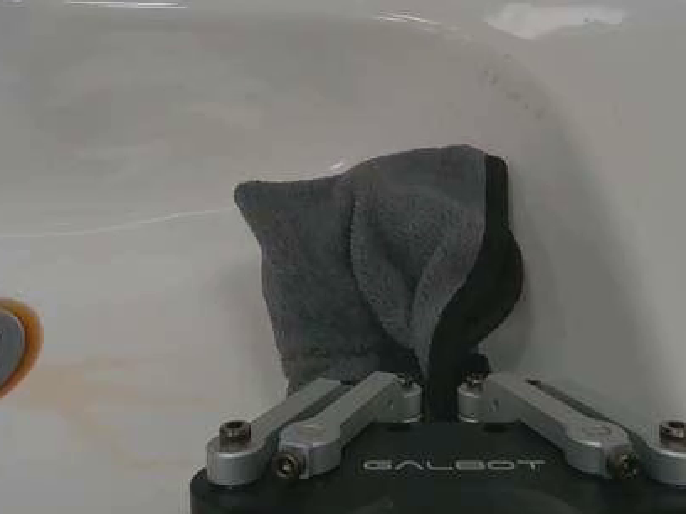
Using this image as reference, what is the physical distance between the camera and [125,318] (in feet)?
1.05

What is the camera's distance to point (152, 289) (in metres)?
0.33

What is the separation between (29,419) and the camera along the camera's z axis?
0.30 metres

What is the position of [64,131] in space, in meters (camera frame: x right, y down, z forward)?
(-0.129, -0.059, 0.311)

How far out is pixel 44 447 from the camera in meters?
0.29

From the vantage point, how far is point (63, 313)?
323 millimetres

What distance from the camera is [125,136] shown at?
312 mm

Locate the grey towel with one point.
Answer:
(375,251)

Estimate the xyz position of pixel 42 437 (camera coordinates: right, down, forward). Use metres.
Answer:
(-0.128, 0.077, 0.296)

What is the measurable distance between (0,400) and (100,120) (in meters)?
0.13

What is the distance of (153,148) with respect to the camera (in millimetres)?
315

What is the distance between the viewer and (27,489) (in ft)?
0.93
